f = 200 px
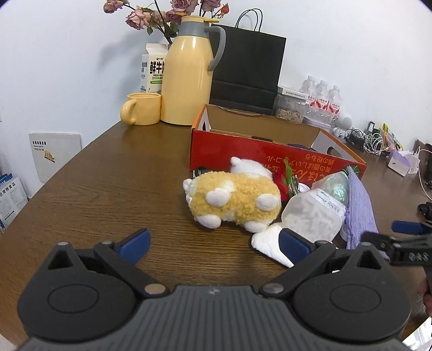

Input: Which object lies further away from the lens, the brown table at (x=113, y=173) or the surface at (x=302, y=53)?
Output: surface at (x=302, y=53)
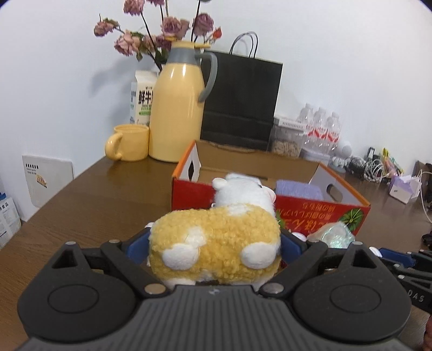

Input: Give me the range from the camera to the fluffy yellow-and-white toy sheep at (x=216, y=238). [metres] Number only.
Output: 0.115
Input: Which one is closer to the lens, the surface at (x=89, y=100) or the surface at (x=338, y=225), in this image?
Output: surface at (x=338, y=225)
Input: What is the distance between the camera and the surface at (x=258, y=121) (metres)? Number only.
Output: 0.609
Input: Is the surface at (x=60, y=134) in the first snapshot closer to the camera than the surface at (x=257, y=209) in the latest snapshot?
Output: No
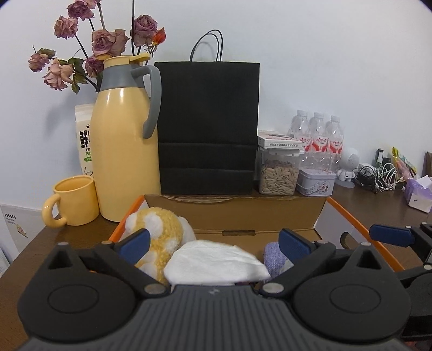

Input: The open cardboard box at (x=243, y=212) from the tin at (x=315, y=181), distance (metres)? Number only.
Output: 0.278
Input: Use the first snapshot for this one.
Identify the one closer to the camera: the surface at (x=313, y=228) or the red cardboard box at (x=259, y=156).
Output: surface at (x=313, y=228)
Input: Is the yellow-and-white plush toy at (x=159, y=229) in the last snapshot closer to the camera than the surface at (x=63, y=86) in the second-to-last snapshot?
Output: Yes
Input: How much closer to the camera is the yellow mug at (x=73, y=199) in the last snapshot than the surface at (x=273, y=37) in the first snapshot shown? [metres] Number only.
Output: 0.204
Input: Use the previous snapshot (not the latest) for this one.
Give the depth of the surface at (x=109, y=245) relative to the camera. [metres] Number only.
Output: 0.090
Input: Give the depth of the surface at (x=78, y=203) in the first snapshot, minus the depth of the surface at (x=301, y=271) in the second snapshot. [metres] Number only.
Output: 0.150
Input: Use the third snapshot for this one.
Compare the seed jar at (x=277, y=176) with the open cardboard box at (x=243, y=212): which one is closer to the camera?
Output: open cardboard box
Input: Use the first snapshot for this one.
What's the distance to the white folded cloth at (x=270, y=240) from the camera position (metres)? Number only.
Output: 0.202
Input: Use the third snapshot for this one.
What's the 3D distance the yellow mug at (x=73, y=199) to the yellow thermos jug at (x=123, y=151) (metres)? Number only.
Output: 0.141
